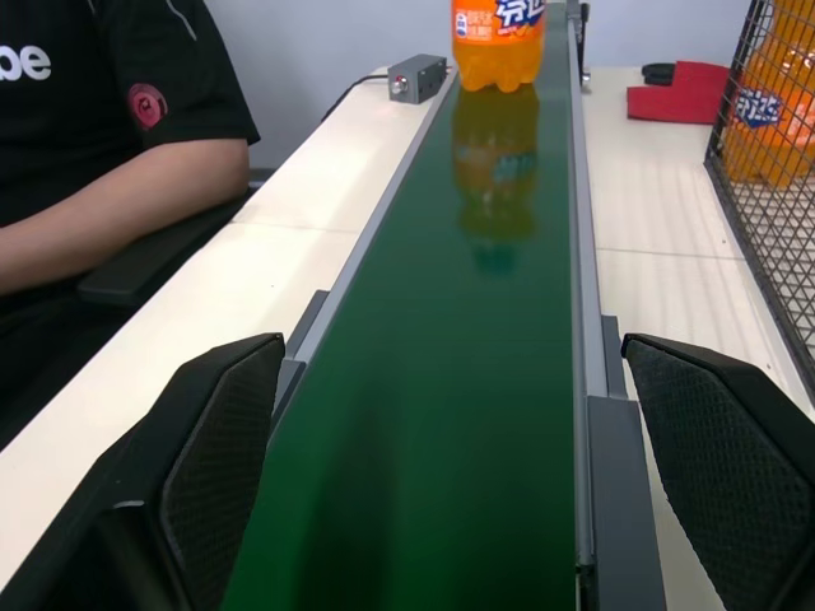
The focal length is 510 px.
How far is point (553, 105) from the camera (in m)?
0.313
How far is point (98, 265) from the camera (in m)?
0.487
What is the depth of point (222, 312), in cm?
30.5
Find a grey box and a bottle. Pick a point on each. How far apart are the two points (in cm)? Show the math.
Grey box: pixel (419, 75), depth ≈ 53.1 cm
Bottle: pixel (498, 45), depth ≈ 32.3 cm
Offset across the image ≈ 8.8 cm
Depth offset = 53.1 − 32.3 = 20.8 cm
Total distance = √(offset across the image² + depth offset²) = √(8.8² + 20.8²) = 22.6 cm
